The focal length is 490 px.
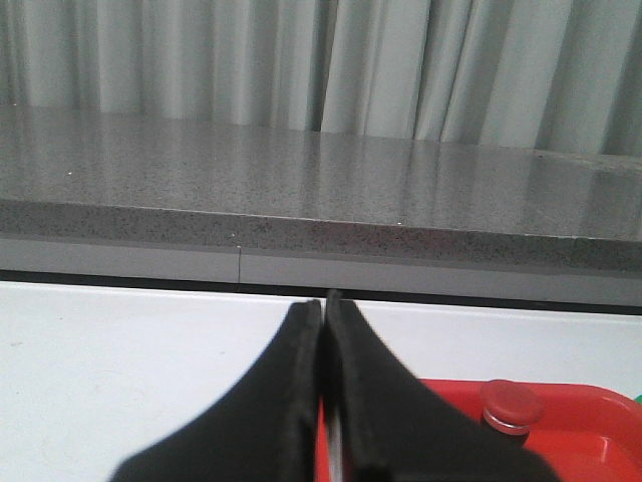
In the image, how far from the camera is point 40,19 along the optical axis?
3.436 feet

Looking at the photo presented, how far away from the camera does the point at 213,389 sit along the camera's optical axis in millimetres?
415

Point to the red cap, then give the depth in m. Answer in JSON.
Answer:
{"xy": [510, 404], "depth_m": 0.305}

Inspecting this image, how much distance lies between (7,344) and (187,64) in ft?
2.678

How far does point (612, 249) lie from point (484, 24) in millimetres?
725

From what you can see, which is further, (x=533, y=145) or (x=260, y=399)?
(x=533, y=145)

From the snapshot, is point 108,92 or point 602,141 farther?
point 602,141

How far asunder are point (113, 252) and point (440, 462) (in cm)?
55.7

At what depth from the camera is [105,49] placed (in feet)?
3.553

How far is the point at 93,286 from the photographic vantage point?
559 mm

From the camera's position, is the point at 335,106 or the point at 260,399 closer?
the point at 260,399

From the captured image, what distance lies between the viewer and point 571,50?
47.05 inches

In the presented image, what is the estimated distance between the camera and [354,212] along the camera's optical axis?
0.583m

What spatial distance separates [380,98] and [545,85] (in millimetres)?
390

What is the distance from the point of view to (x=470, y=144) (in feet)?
4.000

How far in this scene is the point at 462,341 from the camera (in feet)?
1.703

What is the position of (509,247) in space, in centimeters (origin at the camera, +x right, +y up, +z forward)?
(21.5, -3.3, 56.8)

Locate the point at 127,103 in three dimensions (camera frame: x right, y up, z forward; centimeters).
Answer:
(-45.0, 26.6, 114.9)
